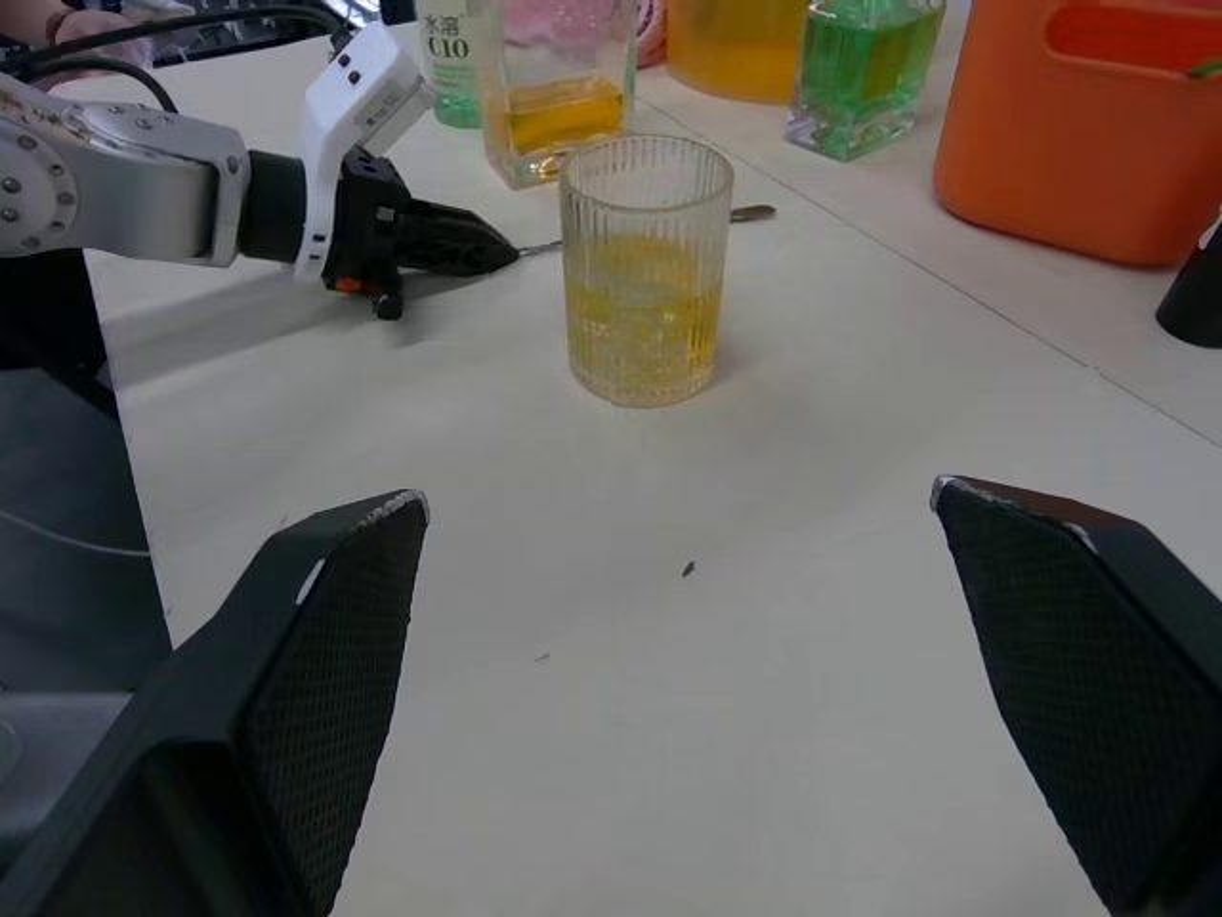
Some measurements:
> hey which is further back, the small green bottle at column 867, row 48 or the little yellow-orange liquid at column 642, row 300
small green bottle
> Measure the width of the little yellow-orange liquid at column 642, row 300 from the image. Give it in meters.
0.064
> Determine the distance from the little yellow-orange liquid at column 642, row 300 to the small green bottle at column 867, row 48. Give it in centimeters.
29.2
